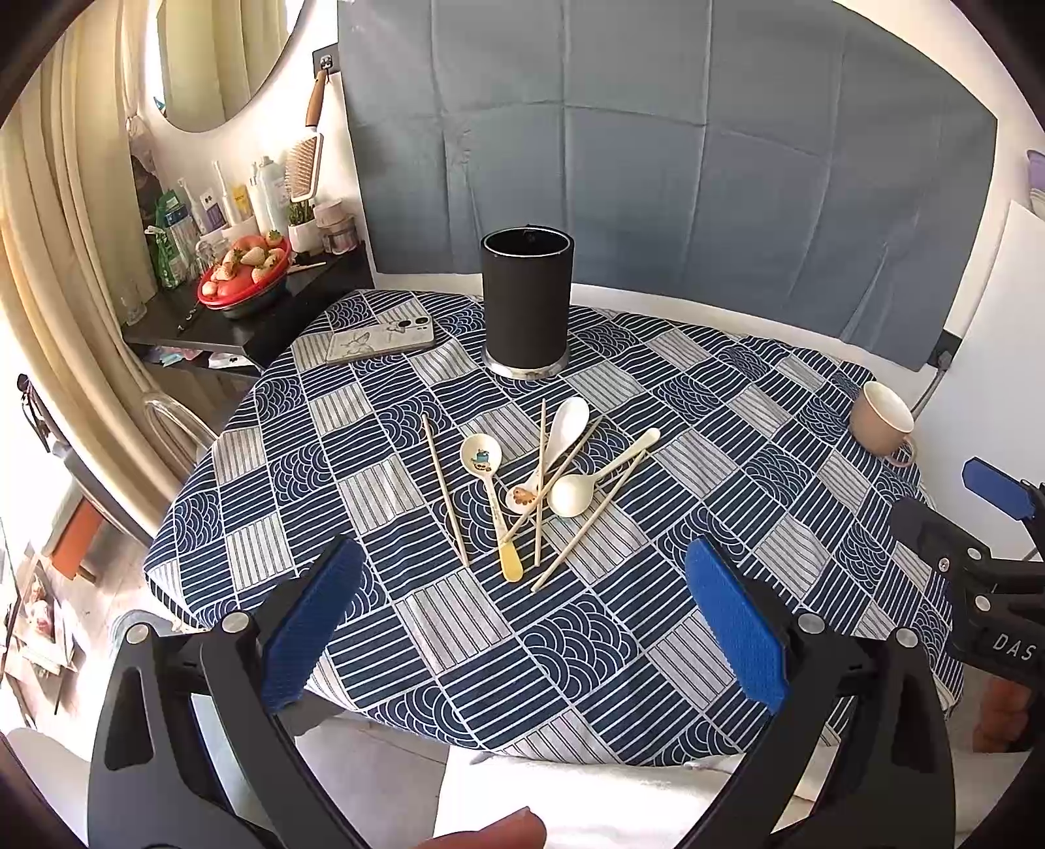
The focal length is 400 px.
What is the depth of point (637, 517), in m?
0.36
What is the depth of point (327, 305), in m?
0.63
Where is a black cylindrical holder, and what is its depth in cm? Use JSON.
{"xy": [528, 263], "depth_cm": 39.1}
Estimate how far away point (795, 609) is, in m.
0.28
